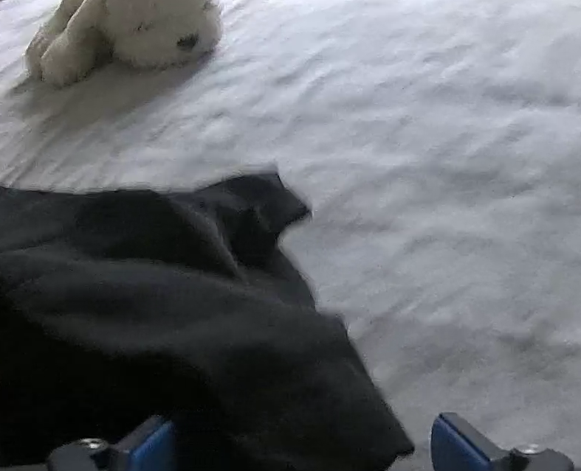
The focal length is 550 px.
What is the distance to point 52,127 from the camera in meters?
0.421

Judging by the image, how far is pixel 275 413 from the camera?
140mm

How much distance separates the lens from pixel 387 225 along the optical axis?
0.900 feet

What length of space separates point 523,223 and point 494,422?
0.120 metres

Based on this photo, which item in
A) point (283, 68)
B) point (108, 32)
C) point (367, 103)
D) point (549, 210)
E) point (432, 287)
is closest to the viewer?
point (432, 287)

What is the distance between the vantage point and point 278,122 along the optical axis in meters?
0.368

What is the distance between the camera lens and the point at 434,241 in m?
0.261

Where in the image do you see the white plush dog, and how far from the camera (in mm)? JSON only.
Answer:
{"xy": [142, 12], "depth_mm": 512}

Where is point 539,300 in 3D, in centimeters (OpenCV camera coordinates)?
(10.9, 2.7, 22.3)

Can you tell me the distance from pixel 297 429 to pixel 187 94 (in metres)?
0.341

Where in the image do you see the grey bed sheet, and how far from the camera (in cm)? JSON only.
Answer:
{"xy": [562, 167], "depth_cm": 29.6}

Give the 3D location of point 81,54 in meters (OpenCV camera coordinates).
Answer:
(-0.210, -0.186, 0.506)

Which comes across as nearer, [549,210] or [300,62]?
[549,210]

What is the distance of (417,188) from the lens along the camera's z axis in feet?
0.970

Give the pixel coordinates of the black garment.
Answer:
(127, 315)

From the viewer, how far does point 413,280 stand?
243 millimetres

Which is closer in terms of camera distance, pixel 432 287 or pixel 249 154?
pixel 432 287

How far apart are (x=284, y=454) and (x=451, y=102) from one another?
0.299m

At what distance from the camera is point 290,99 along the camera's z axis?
0.396 metres
